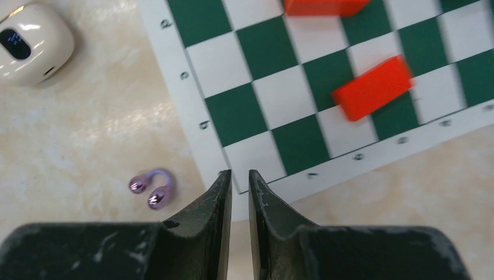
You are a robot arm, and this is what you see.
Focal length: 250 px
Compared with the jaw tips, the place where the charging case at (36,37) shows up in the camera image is higher.
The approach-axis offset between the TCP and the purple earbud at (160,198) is 0.7 centimeters.
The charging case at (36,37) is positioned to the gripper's left.
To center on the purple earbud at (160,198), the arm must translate left.
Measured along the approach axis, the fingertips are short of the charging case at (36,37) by 6.3 centimeters.
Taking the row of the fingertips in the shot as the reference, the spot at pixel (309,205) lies below it.
